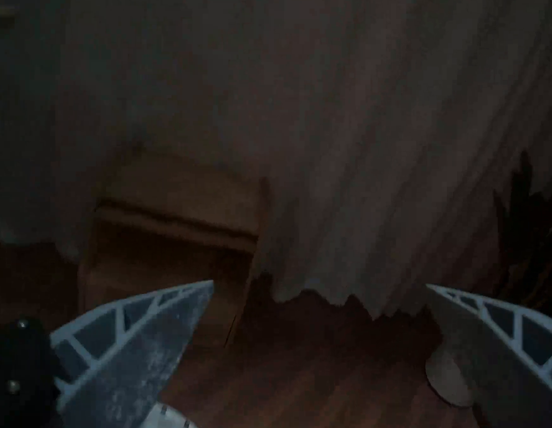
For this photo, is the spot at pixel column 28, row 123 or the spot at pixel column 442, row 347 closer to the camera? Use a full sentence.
Between the spot at pixel column 28, row 123 and the spot at pixel column 442, row 347, the one that comes first in depth is the spot at pixel column 28, row 123.
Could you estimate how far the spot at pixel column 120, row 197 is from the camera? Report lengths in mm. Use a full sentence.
The spot at pixel column 120, row 197 lies at roughly 717 mm from the camera.
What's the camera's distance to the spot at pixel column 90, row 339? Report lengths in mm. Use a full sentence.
From the lens, the spot at pixel column 90, row 339 is about 74 mm away.
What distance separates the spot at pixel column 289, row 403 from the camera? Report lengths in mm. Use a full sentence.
Seen from the camera, the spot at pixel column 289, row 403 lies at a depth of 799 mm.
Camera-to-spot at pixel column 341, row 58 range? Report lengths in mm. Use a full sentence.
Measured from the camera, the spot at pixel column 341, row 58 is 777 mm away.
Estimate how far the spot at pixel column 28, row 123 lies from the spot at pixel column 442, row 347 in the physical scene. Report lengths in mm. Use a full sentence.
The distance of the spot at pixel column 442, row 347 from the spot at pixel column 28, row 123 is about 1453 mm.
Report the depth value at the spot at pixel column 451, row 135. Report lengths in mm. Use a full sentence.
From the look of it, the spot at pixel column 451, row 135 is 852 mm from the camera.
